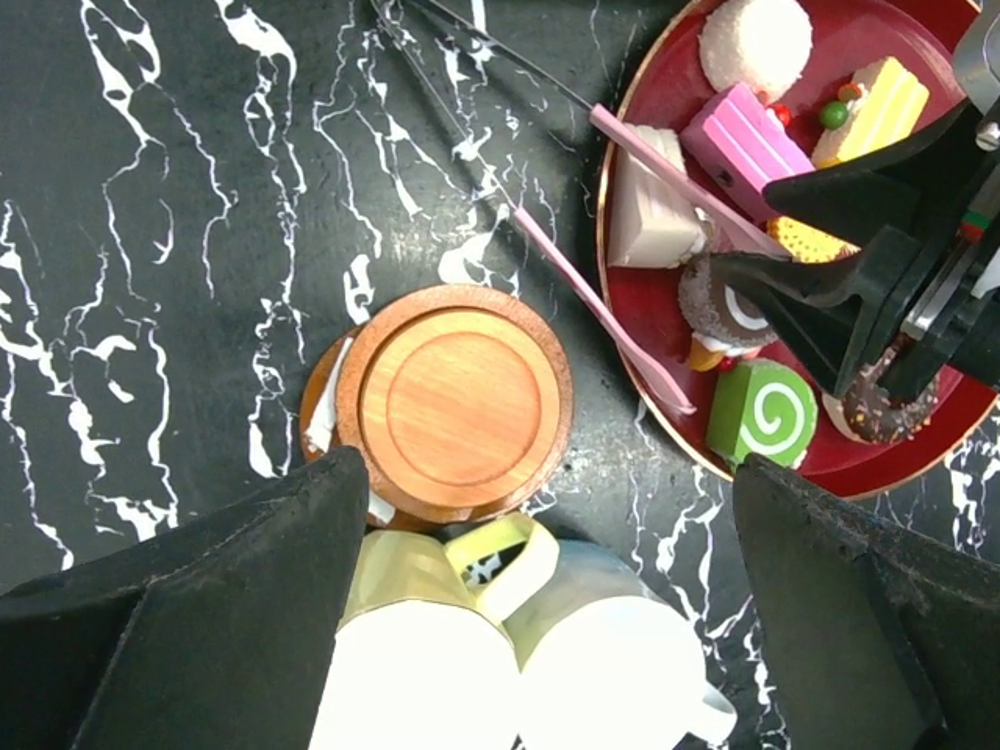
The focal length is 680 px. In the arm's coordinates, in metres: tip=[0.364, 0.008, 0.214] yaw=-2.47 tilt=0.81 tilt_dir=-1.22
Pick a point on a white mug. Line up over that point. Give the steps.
White mug: at (617, 691)
Going straight down, the gripper lands at: (438, 382)
Offset right in the picture ≈ 0.071 m
Offset up in the picture ≈ -0.137 m
Picture right, in the arm's axes = (cos(yaw), sin(yaw)) = (cos(-2.47), sin(-2.47)) = (-0.783, -0.622)
Picture up, in the arm's axes = (-sin(yaw), cos(yaw)) = (0.622, -0.783)
Move = offset right × picture right + offset up × picture up = 0.071 × (-0.783, -0.622) + (-0.137) × (0.622, -0.783) = (-0.141, 0.063) m
Target = tip + move = (0.364, 0.008) + (-0.141, 0.063) = (0.223, 0.071) m
Distance to move = √((-0.141)² + 0.063²) = 0.154 m
Lined up to begin with (within 0.02 m)? 0.154 ≥ 0.02, so no
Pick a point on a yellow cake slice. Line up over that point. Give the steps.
Yellow cake slice: at (885, 110)
Going straight down, the gripper lands at: (438, 382)
Offset right in the picture ≈ 0.241 m
Offset up in the picture ≈ 0.138 m
Picture right, in the arm's axes = (cos(yaw), sin(yaw)) = (cos(-2.47), sin(-2.47)) = (-0.783, -0.622)
Picture up, in the arm's axes = (-sin(yaw), cos(yaw)) = (0.622, -0.783)
Move = offset right × picture right + offset up × picture up = 0.241 × (-0.783, -0.622) + 0.138 × (0.622, -0.783) = (-0.103, -0.258) m
Target = tip + move = (0.364, 0.008) + (-0.103, -0.258) = (0.261, -0.250) m
Distance to move = √((-0.103)² + (-0.258)²) = 0.278 m
Lined up to begin with (within 0.02 m)? 0.278 ≥ 0.02, so no
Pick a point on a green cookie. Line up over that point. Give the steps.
Green cookie: at (766, 407)
Going straight down, the gripper lands at: (438, 382)
Offset right in the picture ≈ 0.169 m
Offset up in the picture ≈ -0.018 m
Picture right, in the arm's axes = (cos(yaw), sin(yaw)) = (cos(-2.47), sin(-2.47)) = (-0.783, -0.622)
Picture up, in the arm's axes = (-sin(yaw), cos(yaw)) = (0.622, -0.783)
Move = offset right × picture right + offset up × picture up = 0.169 × (-0.783, -0.622) + (-0.018) × (0.622, -0.783) = (-0.144, -0.091) m
Target = tip + move = (0.364, 0.008) + (-0.144, -0.091) = (0.220, -0.083) m
Distance to move = √((-0.144)² + (-0.091)²) = 0.170 m
Lined up to begin with (within 0.02 m)? 0.170 ≥ 0.02, so no
